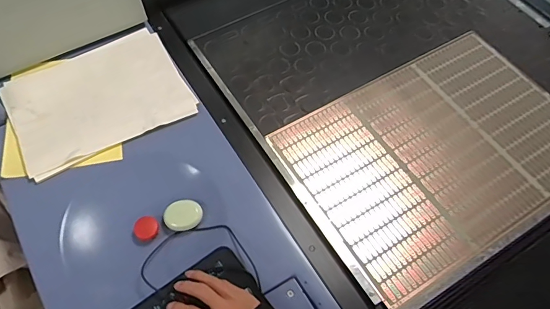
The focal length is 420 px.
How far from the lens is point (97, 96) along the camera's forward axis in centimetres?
76.3

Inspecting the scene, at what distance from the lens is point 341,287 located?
0.63m

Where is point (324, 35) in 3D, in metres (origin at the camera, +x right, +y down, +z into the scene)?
(0.102, -0.250, 0.880)

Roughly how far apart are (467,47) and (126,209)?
2.411 ft

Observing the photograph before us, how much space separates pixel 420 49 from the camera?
873 mm

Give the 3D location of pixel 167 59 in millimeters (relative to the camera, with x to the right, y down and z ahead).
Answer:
(-216, -190, 818)

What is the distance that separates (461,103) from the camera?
2.645 ft

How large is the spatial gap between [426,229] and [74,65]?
0.71 m

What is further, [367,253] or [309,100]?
[309,100]

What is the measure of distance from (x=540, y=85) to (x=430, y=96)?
0.22m

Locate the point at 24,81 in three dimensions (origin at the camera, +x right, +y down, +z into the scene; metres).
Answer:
(-0.478, -0.139, 0.759)

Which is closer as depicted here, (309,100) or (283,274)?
(283,274)

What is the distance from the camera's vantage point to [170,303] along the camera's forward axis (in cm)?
56.6

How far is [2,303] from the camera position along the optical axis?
0.71 meters

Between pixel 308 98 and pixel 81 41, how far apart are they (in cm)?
50.5

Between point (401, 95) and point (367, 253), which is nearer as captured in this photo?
point (367, 253)

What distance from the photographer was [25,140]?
70.3 cm

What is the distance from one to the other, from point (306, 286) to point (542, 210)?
0.41 meters

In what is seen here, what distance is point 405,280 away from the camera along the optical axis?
0.64 meters

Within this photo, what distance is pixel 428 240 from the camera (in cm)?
67.4

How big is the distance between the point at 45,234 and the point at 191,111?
31.4 cm
